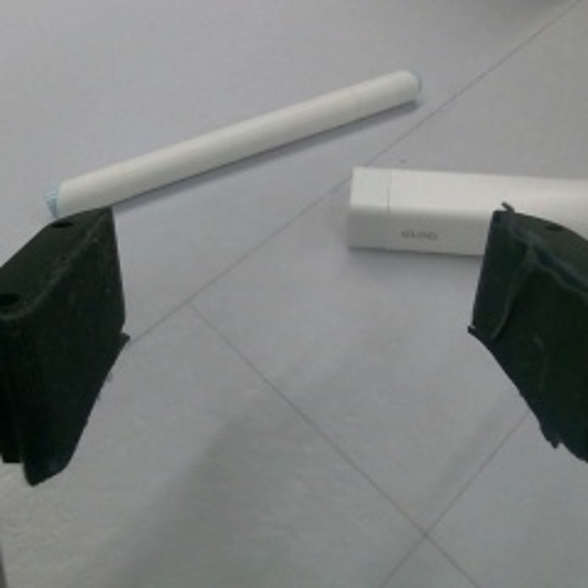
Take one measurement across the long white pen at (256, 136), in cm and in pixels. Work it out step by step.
Actual size: about 14.4 cm
Edge pixels: (50, 205), (420, 82)
Apparent size = sqrt((420 - 50)^2 + (205 - 82)^2) = 390 px
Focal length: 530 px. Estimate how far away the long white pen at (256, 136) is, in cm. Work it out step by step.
Depth = focal length * actual size / apparent size = 530 * 14.4 / 390 = 19.6 cm
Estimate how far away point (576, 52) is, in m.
0.221
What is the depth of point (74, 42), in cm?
25.6
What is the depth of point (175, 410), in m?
0.147
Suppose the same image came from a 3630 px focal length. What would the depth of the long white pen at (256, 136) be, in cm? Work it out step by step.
Depth = focal length * actual size / apparent size = 3630 * 14.4 / 390 = 134.0 cm
